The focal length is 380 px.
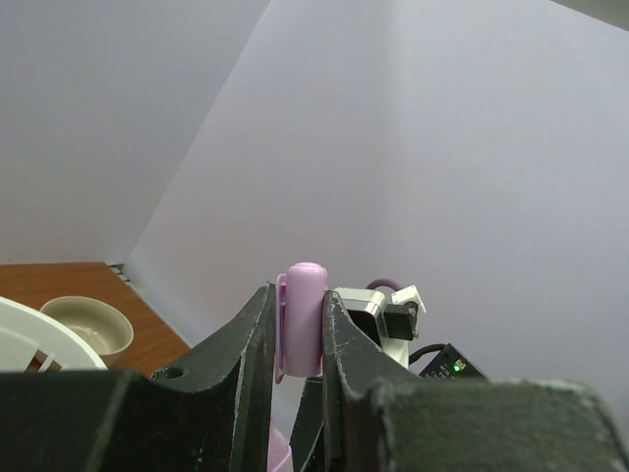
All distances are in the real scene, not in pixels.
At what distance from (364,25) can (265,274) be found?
556 mm

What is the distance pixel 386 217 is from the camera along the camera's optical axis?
0.742 meters

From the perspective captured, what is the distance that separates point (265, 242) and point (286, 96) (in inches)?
12.57

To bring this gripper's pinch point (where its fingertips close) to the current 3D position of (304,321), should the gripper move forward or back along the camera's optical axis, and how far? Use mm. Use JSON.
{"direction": "back", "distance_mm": 24}

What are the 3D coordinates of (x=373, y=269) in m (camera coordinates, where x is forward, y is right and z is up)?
(0.749, 0.104, -0.060)

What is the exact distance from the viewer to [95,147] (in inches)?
28.63

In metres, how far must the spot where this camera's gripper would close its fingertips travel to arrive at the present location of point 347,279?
0.625

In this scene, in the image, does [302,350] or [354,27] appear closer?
[302,350]

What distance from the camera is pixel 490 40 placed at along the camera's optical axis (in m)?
0.682

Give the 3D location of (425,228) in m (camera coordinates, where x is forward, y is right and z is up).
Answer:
(0.715, 0.195, 0.020)

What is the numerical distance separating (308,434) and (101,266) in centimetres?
84.0

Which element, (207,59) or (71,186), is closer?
(71,186)

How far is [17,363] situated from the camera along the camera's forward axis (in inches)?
17.37

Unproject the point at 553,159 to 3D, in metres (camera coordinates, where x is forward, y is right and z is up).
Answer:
(0.640, 0.393, 0.134)

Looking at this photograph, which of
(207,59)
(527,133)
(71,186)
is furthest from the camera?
(207,59)

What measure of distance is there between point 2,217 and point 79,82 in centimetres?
27.4

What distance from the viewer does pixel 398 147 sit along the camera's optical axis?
2.419 feet

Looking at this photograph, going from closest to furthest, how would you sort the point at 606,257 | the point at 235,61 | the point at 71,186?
the point at 606,257
the point at 71,186
the point at 235,61

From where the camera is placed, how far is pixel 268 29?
0.853m

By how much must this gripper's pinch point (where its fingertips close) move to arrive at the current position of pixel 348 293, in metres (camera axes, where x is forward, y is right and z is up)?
(0.105, 0.026, -0.011)

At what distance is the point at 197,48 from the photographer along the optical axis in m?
0.783

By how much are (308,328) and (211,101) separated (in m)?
0.885

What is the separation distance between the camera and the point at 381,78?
75.4 cm

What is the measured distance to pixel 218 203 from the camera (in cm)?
88.8

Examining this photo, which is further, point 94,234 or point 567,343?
point 94,234

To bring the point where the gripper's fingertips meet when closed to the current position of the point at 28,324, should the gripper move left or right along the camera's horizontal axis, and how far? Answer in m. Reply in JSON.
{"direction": "left", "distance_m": 0.329}

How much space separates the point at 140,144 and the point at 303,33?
1.380 ft
